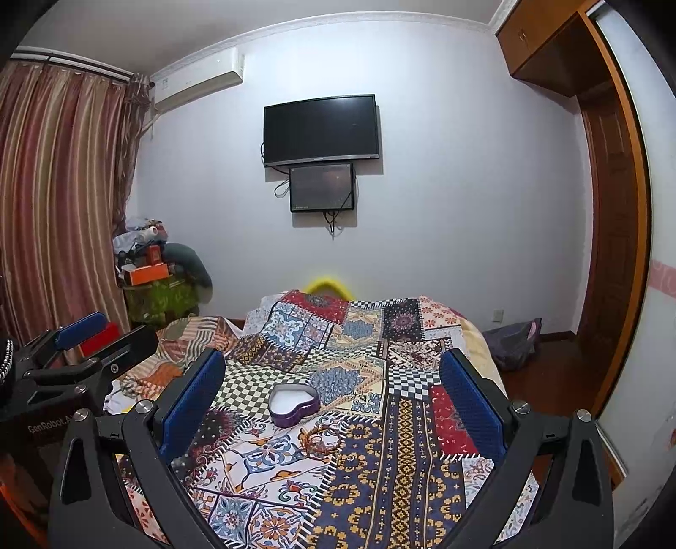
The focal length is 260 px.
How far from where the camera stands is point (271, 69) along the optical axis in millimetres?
1403

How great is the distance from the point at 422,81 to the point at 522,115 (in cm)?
77.0

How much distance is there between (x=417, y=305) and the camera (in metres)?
0.953

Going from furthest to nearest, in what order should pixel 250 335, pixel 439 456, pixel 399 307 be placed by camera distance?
1. pixel 399 307
2. pixel 250 335
3. pixel 439 456

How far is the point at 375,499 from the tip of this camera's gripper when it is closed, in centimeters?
23.6

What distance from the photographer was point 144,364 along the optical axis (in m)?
0.817

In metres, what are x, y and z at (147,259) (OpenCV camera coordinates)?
(-1.203, -0.127, 1.426)

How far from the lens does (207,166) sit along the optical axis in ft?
5.448

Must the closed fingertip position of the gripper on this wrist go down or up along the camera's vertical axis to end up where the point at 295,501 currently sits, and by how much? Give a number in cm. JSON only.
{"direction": "down", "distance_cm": 21.4}

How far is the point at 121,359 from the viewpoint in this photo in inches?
4.09

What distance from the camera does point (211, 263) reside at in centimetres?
183.3

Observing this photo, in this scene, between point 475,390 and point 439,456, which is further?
point 439,456

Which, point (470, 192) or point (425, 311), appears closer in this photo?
point (425, 311)

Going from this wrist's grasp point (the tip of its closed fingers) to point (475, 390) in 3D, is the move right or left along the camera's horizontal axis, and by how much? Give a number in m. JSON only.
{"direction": "right", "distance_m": 0.056}

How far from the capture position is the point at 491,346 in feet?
4.494

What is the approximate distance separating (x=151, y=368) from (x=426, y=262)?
5.221 ft

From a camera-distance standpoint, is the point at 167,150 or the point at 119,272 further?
the point at 167,150

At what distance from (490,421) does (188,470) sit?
0.426 meters

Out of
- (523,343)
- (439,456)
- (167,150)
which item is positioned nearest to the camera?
(439,456)

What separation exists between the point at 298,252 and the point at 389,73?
139.3 cm

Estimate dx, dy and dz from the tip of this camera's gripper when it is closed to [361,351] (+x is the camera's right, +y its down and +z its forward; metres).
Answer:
(0.081, 0.152, 0.532)

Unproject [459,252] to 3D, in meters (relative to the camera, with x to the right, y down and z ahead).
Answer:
(0.828, -0.171, 1.520)

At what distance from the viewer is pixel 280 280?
69.82 inches

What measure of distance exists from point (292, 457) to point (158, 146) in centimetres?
242.4

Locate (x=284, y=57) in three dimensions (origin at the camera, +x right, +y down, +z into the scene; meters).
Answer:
(-0.321, -1.607, 1.362)

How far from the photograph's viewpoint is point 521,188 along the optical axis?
132.6cm

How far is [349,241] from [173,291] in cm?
125.9
